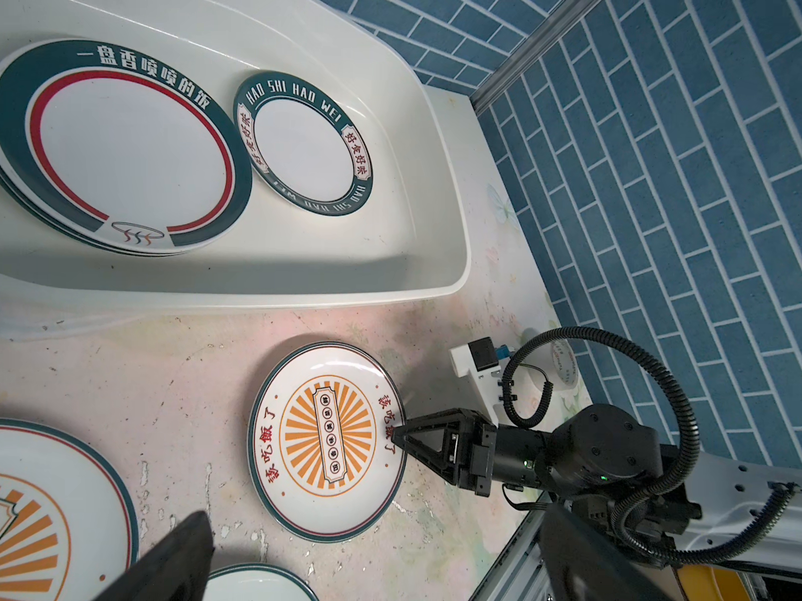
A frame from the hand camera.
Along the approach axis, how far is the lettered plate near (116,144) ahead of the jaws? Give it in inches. Approx. 10.2 in.
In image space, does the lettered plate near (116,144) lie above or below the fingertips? Above.
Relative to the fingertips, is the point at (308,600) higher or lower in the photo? Lower.
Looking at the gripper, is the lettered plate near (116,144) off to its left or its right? Left.
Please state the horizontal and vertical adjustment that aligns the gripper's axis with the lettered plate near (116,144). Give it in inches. Left: 8.4 in; up: 3.6 in.
